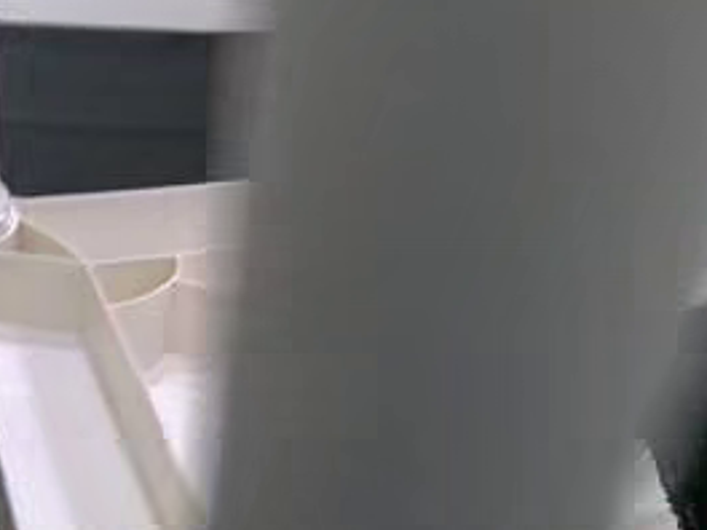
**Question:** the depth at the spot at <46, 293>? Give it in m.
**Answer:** approximately 0.379 m

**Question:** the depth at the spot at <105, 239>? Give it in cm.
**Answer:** approximately 41.5 cm

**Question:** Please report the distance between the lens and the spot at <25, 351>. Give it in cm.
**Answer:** approximately 36.0 cm

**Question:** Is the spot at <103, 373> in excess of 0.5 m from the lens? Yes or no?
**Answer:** no

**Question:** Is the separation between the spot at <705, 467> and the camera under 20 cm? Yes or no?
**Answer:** yes

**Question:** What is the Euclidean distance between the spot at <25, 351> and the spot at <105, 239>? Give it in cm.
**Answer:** approximately 6.9 cm

